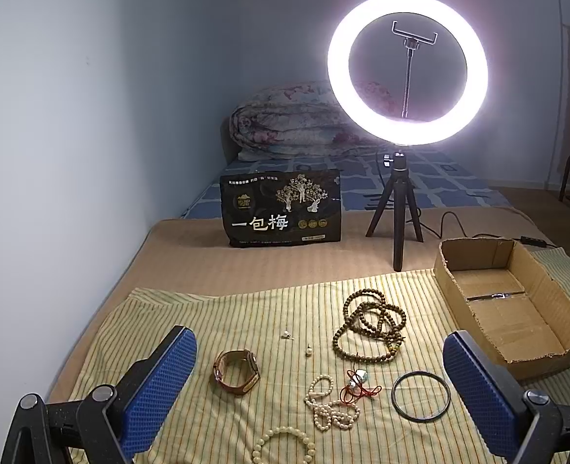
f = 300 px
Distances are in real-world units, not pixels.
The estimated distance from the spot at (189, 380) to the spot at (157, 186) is 53.9cm.
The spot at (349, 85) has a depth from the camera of 43.8cm.
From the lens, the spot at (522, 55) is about 123.0cm away.
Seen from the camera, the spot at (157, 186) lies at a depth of 73.0cm.
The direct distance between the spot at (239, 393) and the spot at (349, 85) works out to 46.8cm.
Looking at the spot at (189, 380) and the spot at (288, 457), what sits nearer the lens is the spot at (288, 457).
